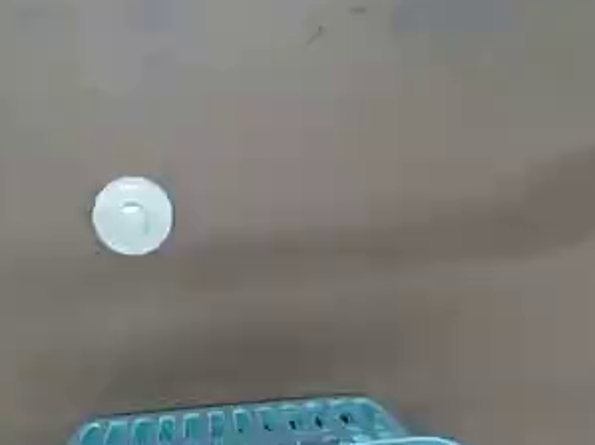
**Given 10 inches, is the point at (379,430) nearer the camera than that? Yes or no?**
no

**please estimate depth for the metal lid at pixel (132,217)
Roughly is fine.**
23 inches

**What's the range from the camera to the point at (444,159)? Roughly is fine.**
24 inches

**Tell me how far into the scene the point at (408,352) sits, measured from the camera. Roughly is fine.**
25 inches

**Please report the distance between the lens and the point at (482,100). Roughly is fine.**
24 inches

**The point at (347,88): less than 11 inches from camera? Yes or no?**
no

**Find the distance between the point at (353,183) and the camera. Roughly is fine.**
24 inches

**How far is the point at (408,352) away from the metal lid at pixel (132,217)? Roughly is fine.**
10 inches

